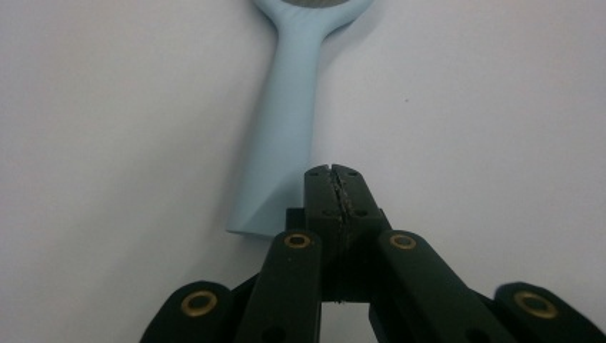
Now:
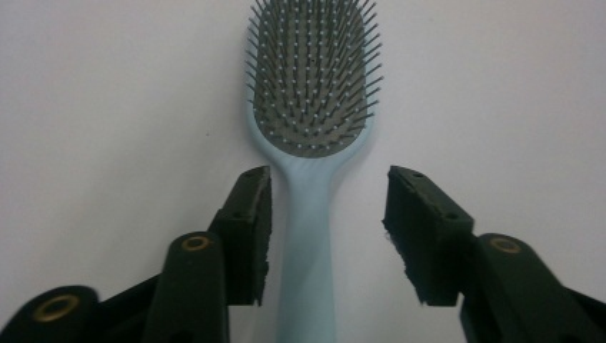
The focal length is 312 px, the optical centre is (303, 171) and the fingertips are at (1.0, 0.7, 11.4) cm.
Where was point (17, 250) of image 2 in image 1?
out of view
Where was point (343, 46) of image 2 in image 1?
out of view
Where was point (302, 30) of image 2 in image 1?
out of view
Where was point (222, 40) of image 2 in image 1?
out of view
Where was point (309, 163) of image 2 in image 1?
[303, 12]
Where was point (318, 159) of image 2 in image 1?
[313, 9]
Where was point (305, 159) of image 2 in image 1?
[300, 8]
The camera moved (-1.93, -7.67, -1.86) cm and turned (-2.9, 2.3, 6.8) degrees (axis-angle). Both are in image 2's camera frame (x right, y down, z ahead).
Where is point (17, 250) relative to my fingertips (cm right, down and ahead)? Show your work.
Match in image 1: out of view, so can't triangulate
Depth by eye ≈ 16.7 cm
Right of the camera ≈ -15.5 cm
Down from the camera ≈ 4.3 cm
From the fingertips = (right, down, depth) − fingertips = (-15.5, 4.3, 16.7) − (1.0, 0.7, 11.4) = (-16.5, 3.6, 5.3) cm
If I closed now, would that point be between the fingertips? no
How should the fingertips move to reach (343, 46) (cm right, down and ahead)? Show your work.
Match in image 1: out of view, so can't triangulate
Depth by eye ≈ 17.0 cm
Right of the camera = (x − centre x) × depth ÷ focal length = (343 − 303) × 17.0 ÷ 312 = 2.2 cm
Down from the camera = (y − centre y) × depth ÷ focal length = (46 − 171) × 17.0 ÷ 312 = -6.8 cm
From the fingertips = (right, down, depth) − fingertips = (2.2, -6.8, 17.0) − (1.0, 0.7, 11.4) = (1.2, -7.5, 5.6) cm
If I closed now, would that point be between the fingertips? no
